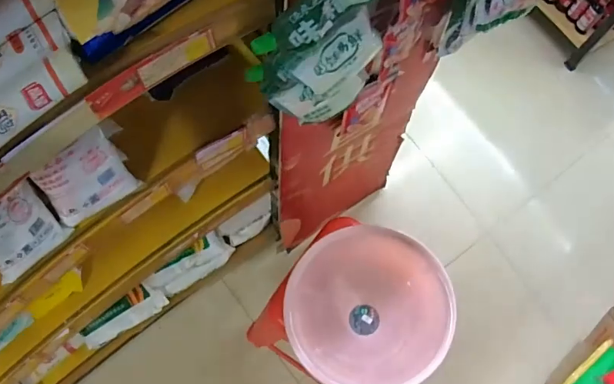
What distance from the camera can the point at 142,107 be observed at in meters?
0.750

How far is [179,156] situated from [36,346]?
0.546 metres

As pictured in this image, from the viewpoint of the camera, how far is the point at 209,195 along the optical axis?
0.978 meters

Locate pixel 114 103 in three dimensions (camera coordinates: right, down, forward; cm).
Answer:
(-20.6, -10.4, 48.2)

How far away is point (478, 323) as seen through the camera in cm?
143.0

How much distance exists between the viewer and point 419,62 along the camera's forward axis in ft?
3.006

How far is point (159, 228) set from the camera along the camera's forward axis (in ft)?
3.108

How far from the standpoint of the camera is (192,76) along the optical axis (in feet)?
2.490

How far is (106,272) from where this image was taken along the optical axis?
0.923 metres

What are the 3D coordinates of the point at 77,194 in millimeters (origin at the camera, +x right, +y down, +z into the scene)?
(-322, -11, 617)

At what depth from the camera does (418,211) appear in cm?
157.0

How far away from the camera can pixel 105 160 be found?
2.056ft

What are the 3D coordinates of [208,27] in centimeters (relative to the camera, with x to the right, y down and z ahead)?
(-10.8, -18.8, 50.2)
